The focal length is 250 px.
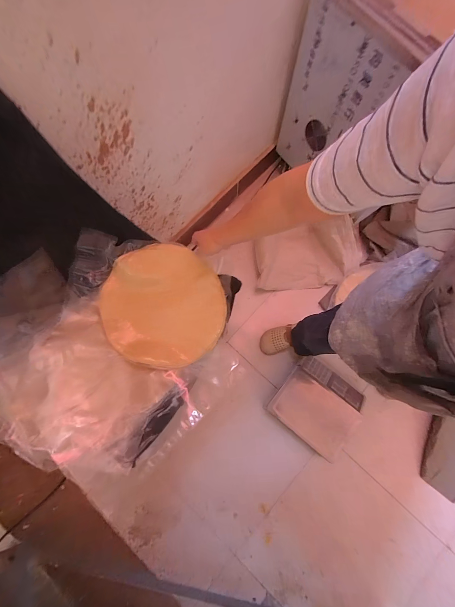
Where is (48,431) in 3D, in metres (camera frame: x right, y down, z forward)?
(-0.412, 0.295, 0.549)

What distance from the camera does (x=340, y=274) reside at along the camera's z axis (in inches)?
46.78

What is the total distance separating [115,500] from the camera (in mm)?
1002

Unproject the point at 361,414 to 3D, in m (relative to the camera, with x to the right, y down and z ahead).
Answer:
(0.556, 0.465, 1.003)

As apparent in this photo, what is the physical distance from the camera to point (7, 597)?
643 mm

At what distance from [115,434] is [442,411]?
740 mm

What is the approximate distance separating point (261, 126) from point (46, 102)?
89.0 centimetres

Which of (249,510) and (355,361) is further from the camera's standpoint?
(249,510)

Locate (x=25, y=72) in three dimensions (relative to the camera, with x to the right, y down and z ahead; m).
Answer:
(-0.347, -0.394, 0.442)

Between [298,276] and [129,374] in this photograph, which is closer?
[129,374]

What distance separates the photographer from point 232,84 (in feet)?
2.846

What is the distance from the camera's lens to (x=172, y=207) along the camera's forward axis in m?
0.995

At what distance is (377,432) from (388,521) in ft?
1.162

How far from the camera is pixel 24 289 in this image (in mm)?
587

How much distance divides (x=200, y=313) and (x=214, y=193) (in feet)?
2.297

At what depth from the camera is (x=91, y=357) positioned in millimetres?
669

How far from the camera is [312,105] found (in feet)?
3.200

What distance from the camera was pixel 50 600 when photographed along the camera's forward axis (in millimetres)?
668

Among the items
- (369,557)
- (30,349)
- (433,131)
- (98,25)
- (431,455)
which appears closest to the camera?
(433,131)

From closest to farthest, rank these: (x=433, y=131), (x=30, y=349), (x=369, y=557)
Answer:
(x=433, y=131)
(x=30, y=349)
(x=369, y=557)

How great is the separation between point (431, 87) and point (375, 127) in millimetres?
51

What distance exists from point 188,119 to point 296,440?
47.92 inches
